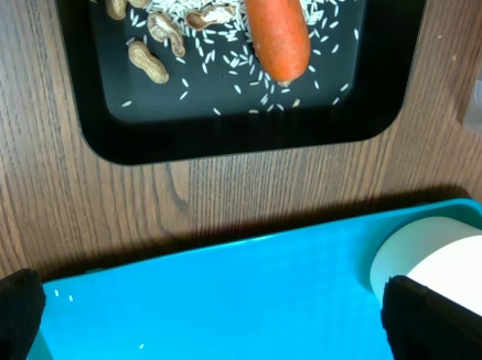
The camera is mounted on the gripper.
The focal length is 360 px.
end effector tip to the carrot at (275, 12) distance:
149 millimetres
the teal tray at (265, 297) offset from fingertips:
Right: 46 millimetres, down: 179 millimetres and forward: 166 millimetres
the black tray at (164, 129) lateral offset from jaws:
Left: 31 millimetres
